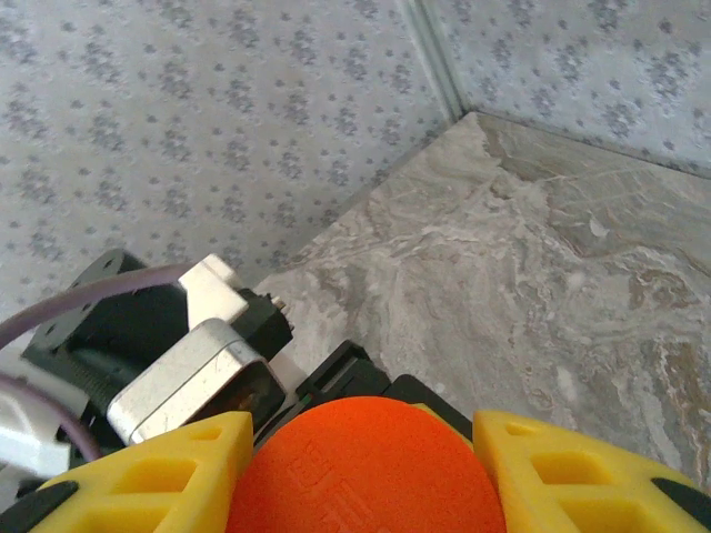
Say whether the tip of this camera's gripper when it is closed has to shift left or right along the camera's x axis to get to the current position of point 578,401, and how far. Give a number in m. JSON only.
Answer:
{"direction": "right", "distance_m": 0.182}

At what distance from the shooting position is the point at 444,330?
1.531 ft

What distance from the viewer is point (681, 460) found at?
0.300 m

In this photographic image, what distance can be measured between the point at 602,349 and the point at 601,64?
310 millimetres

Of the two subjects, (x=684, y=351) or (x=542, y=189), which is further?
(x=542, y=189)

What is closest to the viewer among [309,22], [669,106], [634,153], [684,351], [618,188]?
[684,351]

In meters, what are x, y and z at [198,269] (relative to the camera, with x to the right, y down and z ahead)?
(-0.057, 0.001, 0.157)

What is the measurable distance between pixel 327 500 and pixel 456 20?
0.700 metres

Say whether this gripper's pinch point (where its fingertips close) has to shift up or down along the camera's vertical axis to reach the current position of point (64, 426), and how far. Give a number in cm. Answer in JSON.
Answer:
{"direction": "down", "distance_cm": 4.8}

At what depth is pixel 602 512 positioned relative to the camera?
5.8 cm

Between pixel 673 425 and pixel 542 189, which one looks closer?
pixel 673 425

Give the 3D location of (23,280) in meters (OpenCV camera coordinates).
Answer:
(-0.478, 0.019, 0.616)

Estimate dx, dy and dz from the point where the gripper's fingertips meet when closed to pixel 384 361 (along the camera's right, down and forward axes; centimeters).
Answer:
(3.0, 6.9, 38.5)

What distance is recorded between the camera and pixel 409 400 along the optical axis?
16.3 centimetres

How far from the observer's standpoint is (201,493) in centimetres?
6.4

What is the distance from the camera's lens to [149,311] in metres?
0.197

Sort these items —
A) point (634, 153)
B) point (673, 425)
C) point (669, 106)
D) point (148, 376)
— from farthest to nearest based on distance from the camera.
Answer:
point (634, 153)
point (669, 106)
point (673, 425)
point (148, 376)

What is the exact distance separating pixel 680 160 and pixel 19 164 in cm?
78.7

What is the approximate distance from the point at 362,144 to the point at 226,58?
9.98 inches

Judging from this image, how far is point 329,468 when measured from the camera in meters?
0.076

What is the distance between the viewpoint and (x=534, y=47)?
53.1 centimetres

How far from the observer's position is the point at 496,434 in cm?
7.7

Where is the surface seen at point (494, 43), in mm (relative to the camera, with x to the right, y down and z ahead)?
(190, -307, 592)

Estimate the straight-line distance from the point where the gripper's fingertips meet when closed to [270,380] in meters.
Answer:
0.051

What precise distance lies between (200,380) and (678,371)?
36.7 cm

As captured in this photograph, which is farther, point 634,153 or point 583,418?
point 634,153

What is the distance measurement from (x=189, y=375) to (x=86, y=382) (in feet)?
0.336
